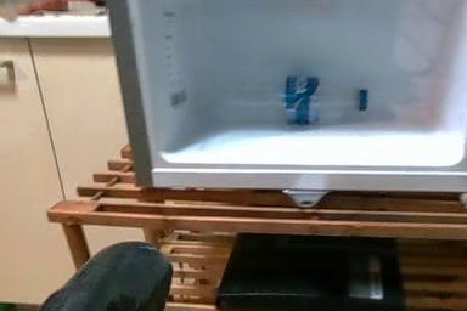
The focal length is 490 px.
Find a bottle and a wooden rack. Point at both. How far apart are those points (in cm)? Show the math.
Bottle: at (299, 100), depth ≈ 67.9 cm
Wooden rack: at (307, 225), depth ≈ 53.2 cm
Offset across the image ≈ 17.3 cm
Depth offset = 67.9 − 53.2 = 14.7 cm
Distance = √(offset across the image² + depth offset²) = √(17.3² + 14.7²) = 22.7 cm
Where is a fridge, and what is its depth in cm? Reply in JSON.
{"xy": [307, 60], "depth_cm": 69.5}
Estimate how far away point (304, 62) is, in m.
0.70
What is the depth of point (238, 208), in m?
0.56
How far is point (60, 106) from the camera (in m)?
1.01
